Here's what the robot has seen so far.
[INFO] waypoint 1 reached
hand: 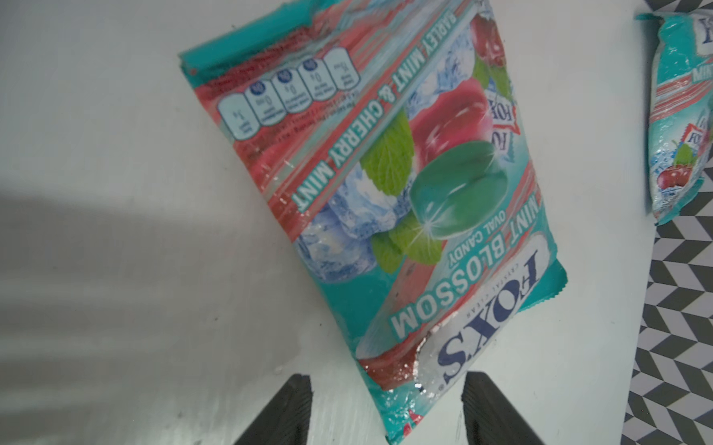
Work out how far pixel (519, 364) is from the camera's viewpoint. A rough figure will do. Approximately 7 inches.
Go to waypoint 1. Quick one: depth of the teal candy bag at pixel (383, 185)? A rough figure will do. 3 inches.
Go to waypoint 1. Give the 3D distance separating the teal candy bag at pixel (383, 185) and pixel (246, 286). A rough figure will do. Around 2 inches.
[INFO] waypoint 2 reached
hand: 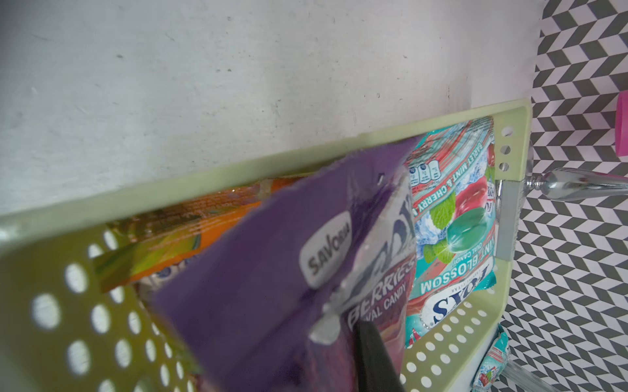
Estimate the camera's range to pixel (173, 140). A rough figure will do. Maybe 4 inches.
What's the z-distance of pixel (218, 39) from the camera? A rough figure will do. 5 inches.
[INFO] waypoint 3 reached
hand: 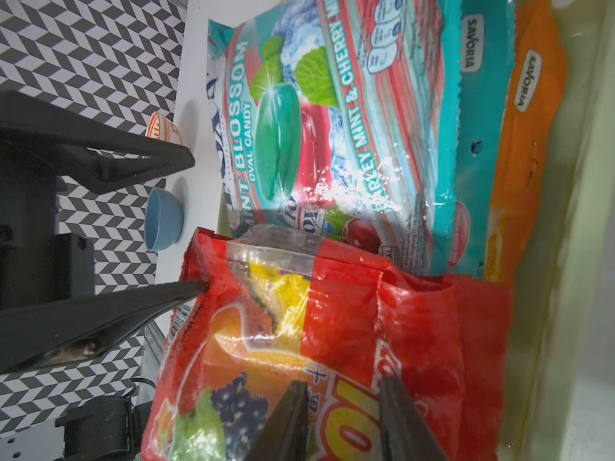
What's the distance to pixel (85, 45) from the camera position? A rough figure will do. Around 21 inches.
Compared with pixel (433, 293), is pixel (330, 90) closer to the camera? No.
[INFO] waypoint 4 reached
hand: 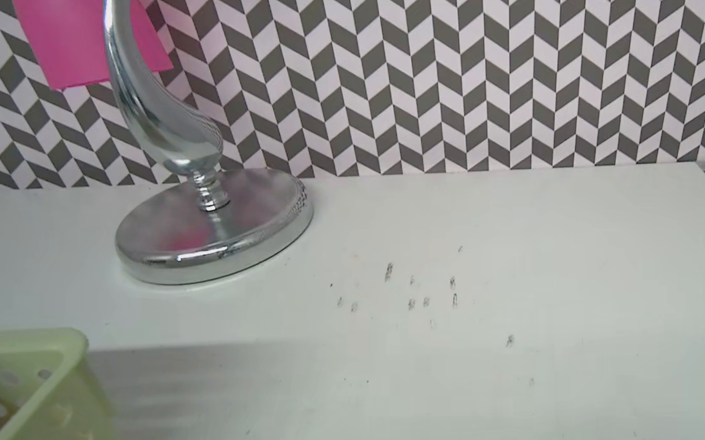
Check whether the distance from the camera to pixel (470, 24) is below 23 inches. Yes.
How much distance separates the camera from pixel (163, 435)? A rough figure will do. I'd say 10 inches.
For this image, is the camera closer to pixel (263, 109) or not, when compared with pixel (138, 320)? No.
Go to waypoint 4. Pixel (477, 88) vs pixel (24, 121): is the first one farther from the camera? No.
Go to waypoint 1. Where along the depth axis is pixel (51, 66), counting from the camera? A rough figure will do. I'd say 3 inches.
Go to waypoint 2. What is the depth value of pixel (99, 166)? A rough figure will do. I'd estimate 4 inches.
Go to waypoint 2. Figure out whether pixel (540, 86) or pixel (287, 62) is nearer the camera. That would be pixel (287, 62).
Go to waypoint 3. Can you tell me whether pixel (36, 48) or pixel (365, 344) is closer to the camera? Pixel (365, 344) is closer to the camera.
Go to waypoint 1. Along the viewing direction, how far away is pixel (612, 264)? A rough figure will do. Close to 9 inches.
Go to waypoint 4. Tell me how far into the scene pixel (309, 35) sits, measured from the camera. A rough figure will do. It's 17 inches away.
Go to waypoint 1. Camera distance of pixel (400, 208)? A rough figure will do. Close to 3 inches.
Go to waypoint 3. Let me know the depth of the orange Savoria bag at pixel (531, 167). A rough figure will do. The orange Savoria bag at pixel (531, 167) sits about 4 inches away.
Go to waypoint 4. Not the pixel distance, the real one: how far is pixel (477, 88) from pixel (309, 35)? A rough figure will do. The distance is about 7 inches.
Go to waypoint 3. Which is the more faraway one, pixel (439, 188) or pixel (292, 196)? Pixel (292, 196), it's more distant.
